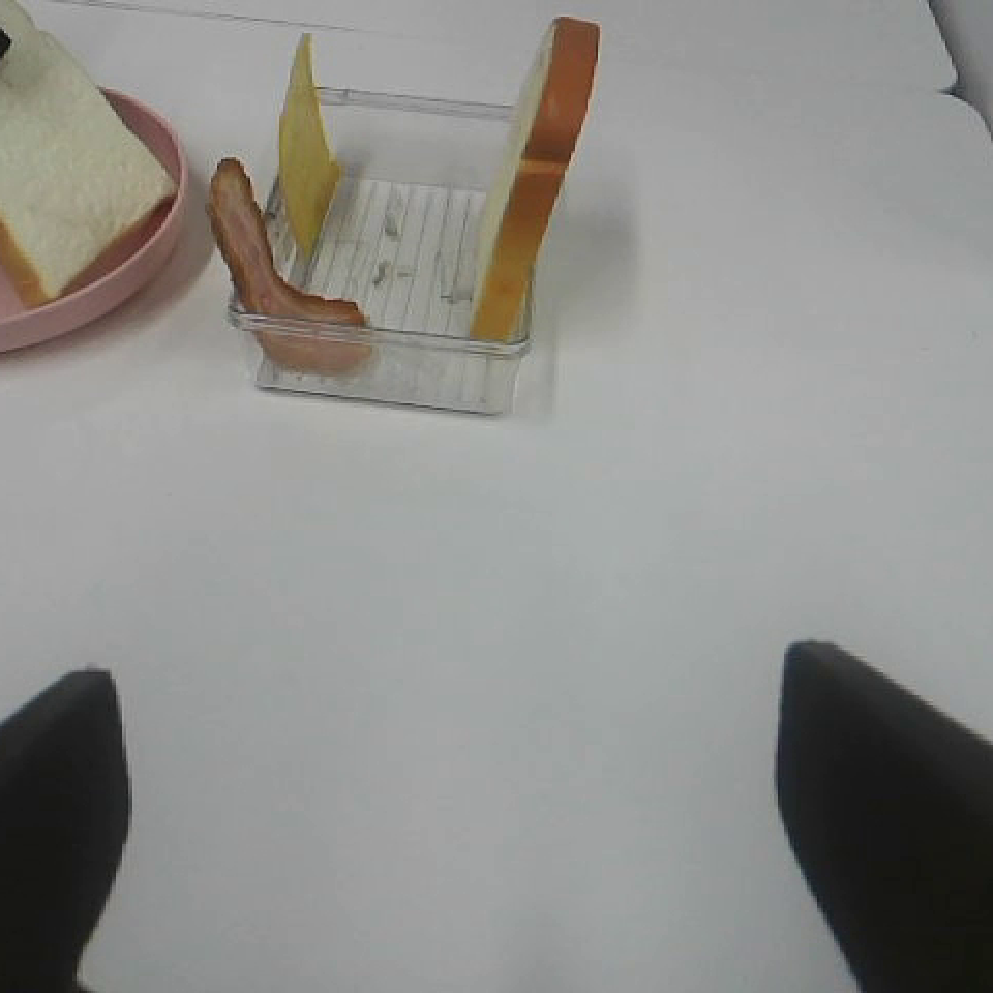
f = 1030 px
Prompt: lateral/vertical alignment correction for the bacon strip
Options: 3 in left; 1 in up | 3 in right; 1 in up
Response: 3 in left; 1 in up

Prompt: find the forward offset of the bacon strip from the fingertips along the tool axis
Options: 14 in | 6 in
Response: 14 in

